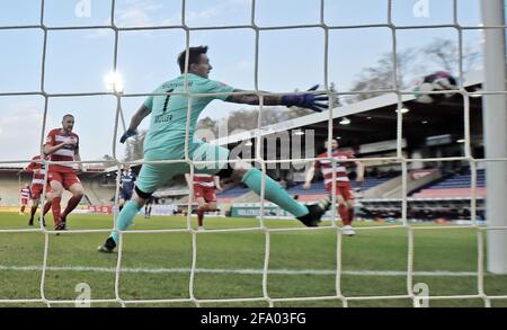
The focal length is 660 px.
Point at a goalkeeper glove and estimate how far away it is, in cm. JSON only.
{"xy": [308, 100], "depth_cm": 392.2}
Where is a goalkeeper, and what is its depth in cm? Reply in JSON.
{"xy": [197, 150], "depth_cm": 414.4}
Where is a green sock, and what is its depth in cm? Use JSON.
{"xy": [274, 193], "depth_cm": 430.2}
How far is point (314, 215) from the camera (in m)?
4.49
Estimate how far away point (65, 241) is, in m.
4.36
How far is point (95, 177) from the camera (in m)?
4.23
